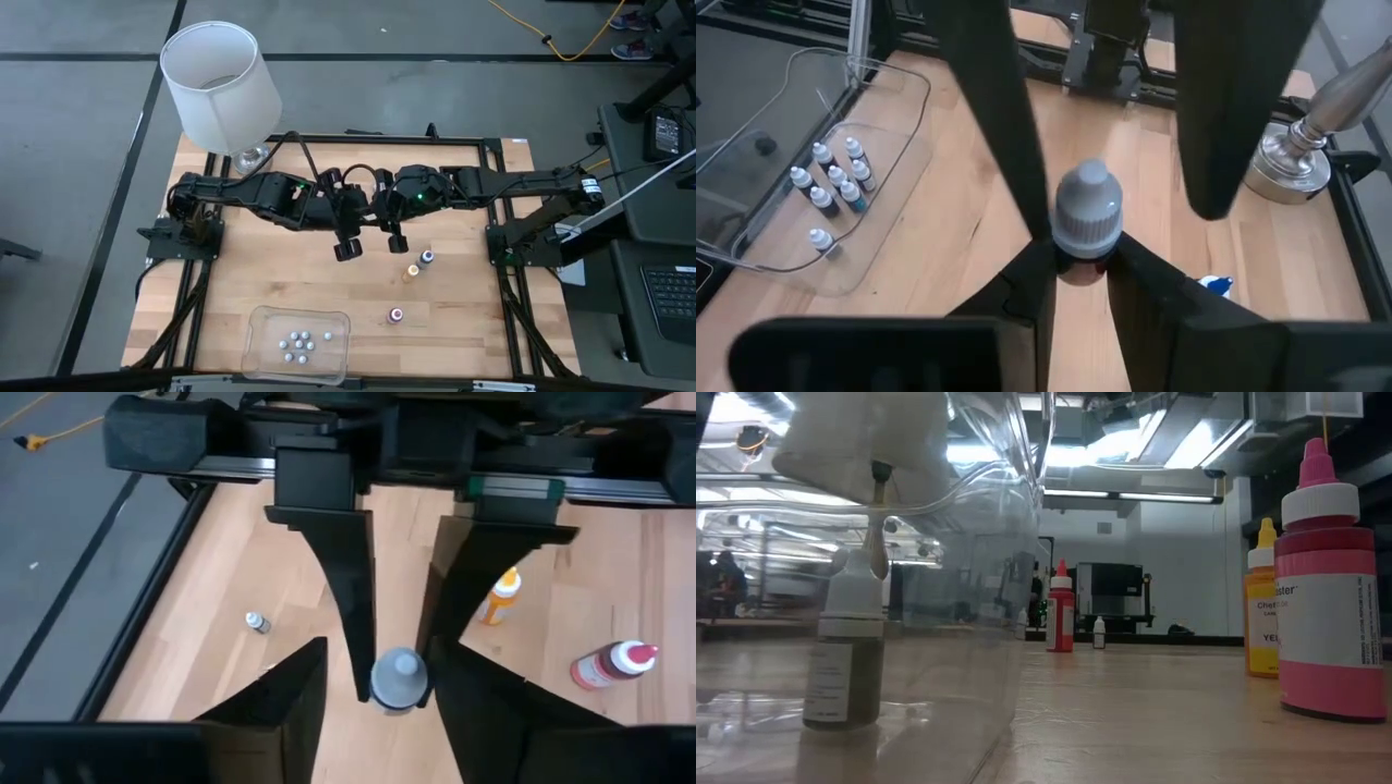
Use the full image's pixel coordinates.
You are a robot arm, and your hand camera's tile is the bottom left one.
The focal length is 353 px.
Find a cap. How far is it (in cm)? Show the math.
Location: (397, 677)
Edges: (396, 648), (402, 710)
Size in the image = √((402 − 396)² + (710 − 648)²) = 62 px
True size ≈ 1.9 cm
Depth = focal length × true size ÷ size in the image = 353 × 1.9 ÷ 62 = 10.8 cm
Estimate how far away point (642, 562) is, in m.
0.42
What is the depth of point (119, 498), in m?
1.89
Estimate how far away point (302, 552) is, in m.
0.51
